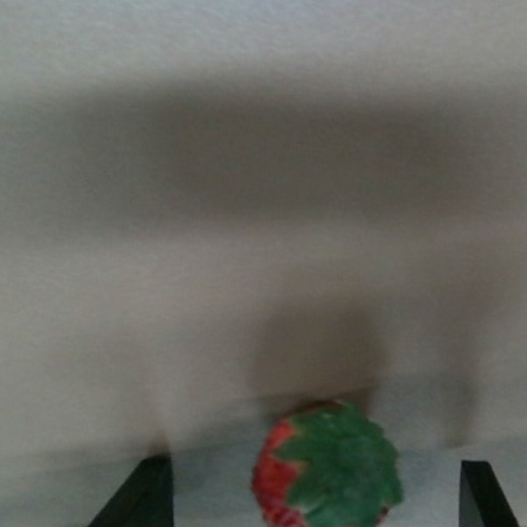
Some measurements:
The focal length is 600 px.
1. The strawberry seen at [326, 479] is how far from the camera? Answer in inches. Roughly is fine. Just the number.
5
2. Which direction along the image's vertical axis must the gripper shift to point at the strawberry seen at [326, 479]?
up
